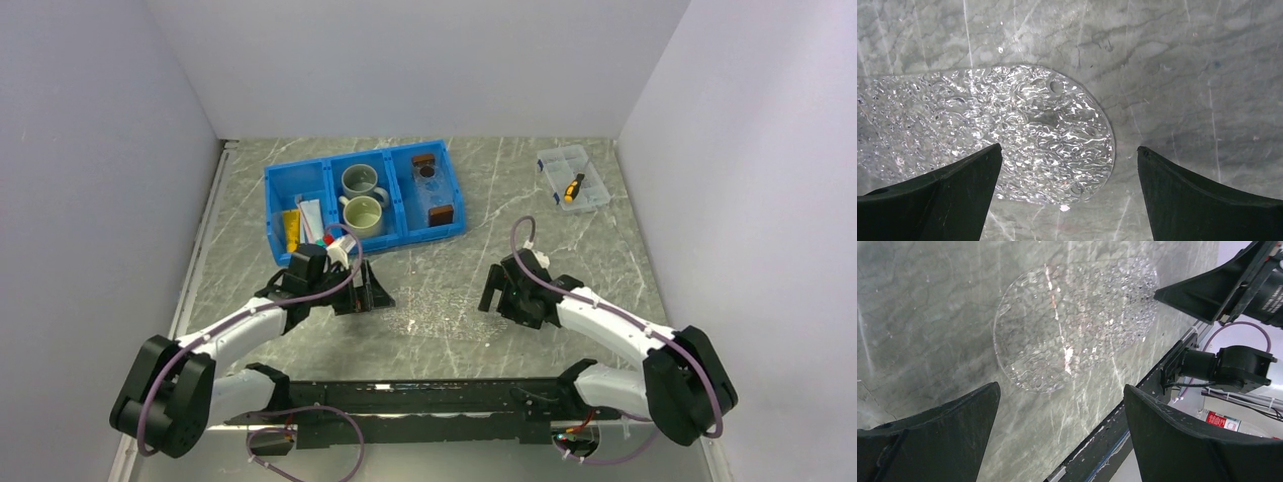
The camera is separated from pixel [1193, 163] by 5.6 inches.
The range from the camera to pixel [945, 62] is 6.6 inches.
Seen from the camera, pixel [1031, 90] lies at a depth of 6.1 inches.
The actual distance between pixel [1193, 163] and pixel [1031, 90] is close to 4.5 inches.
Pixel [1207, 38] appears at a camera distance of 4.4 inches.
